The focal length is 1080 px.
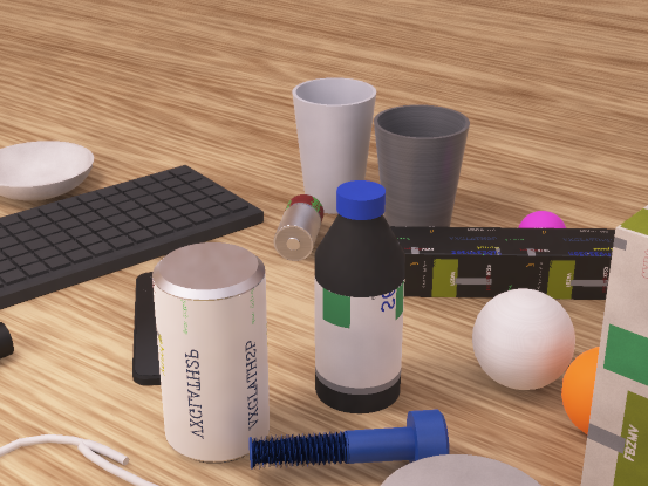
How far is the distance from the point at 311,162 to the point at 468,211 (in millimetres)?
149

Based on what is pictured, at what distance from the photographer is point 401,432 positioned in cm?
64.2

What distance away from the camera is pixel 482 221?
0.96m

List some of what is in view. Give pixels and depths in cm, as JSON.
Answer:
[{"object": "keyboard", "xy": [52, 247], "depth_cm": 87.6}, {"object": "battery", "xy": [299, 227], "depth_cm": 87.6}, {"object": "bolt", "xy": [359, 444], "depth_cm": 63.6}, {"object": "cup", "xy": [333, 134], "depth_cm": 92.7}]

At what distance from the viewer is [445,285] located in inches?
32.80

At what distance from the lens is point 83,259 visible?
33.87 inches

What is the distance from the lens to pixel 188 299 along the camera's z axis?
0.60 metres

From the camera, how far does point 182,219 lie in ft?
3.02

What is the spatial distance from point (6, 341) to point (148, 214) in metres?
0.22

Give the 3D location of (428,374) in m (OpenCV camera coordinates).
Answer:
(0.071, 0.090, 0.747)

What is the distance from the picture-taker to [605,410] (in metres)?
0.60

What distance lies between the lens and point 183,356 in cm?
62.3

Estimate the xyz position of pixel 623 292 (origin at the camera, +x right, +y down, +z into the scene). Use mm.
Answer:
(154, 25, 563)
